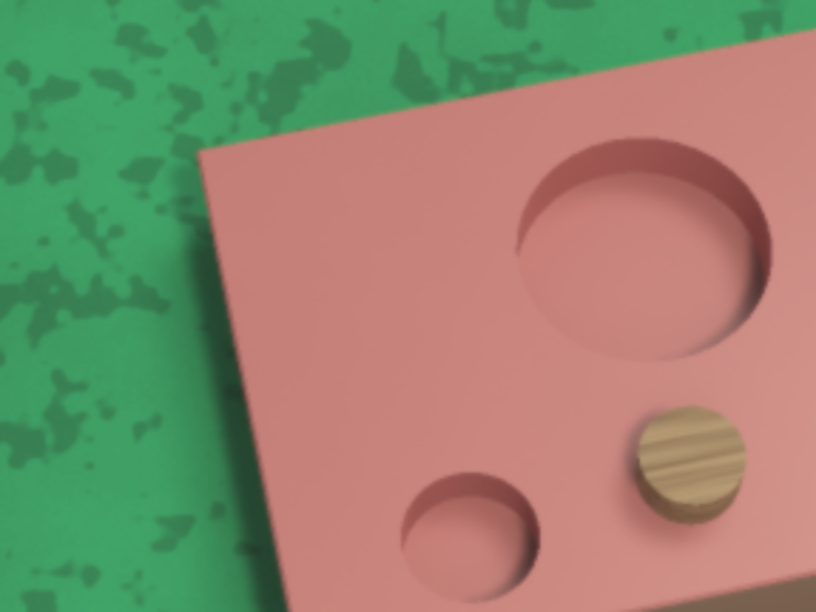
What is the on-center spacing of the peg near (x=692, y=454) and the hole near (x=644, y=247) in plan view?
3.6 centimeters
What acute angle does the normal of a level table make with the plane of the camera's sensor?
63 degrees
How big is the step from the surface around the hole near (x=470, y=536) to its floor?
0.9 centimeters
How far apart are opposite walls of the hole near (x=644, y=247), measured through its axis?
3.7 centimeters
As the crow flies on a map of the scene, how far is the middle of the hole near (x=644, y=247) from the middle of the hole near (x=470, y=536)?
5.1 centimeters
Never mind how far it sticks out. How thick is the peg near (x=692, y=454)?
1.4 centimeters
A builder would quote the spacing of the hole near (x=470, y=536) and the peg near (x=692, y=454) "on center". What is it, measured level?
3.1 centimeters
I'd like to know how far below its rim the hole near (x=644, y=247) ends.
1.0 centimeters
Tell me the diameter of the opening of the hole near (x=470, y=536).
1.9 centimeters
